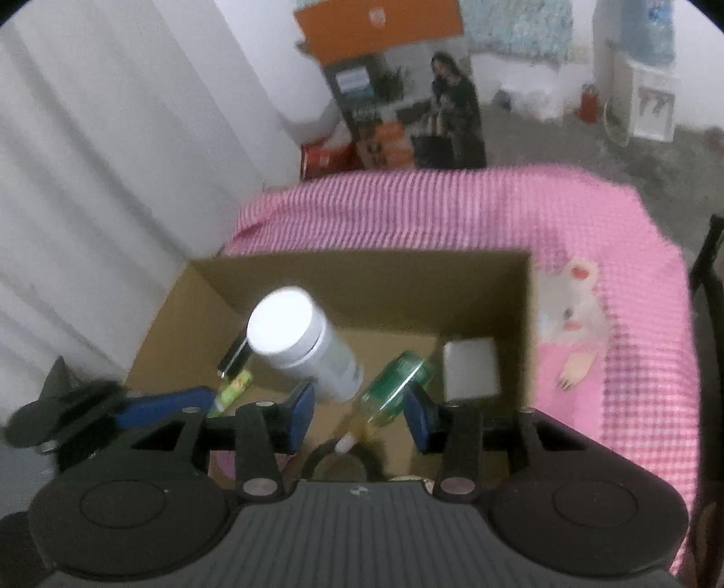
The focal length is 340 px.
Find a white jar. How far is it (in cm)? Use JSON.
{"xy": [299, 344], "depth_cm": 20.6}
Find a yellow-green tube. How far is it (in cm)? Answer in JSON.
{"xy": [233, 391], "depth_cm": 31.3}
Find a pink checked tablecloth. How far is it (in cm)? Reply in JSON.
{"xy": [625, 362], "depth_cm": 21.1}
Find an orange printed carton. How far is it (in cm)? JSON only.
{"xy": [398, 91], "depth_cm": 82.8}
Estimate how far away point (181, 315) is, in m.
0.291
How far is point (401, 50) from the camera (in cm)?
71.0
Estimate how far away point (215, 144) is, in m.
1.119
